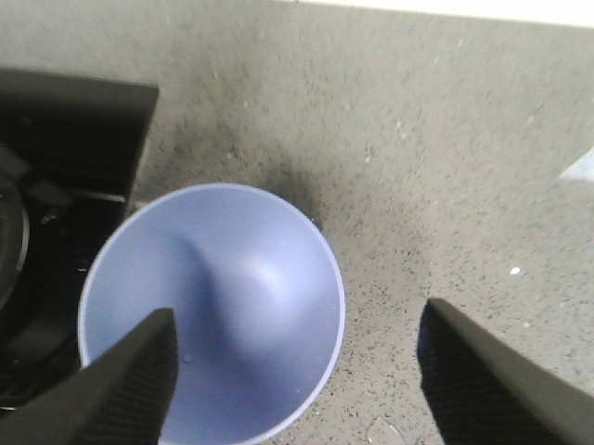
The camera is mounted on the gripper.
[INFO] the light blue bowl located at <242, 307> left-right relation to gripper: left
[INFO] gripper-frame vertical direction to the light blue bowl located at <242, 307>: down
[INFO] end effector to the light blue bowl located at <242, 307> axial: 7.0 inches
